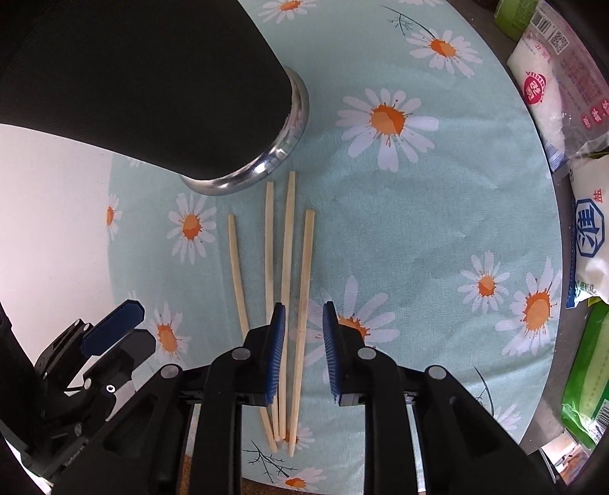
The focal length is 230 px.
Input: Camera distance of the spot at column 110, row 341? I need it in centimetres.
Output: 10 centimetres.
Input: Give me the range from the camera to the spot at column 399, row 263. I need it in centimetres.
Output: 12 centimetres.
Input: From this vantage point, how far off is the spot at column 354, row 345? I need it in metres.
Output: 0.09 metres.
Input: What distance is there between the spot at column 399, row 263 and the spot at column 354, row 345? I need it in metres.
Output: 0.06 metres.
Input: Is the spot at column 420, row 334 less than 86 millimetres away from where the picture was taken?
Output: No.
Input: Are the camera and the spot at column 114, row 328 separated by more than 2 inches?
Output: Yes.
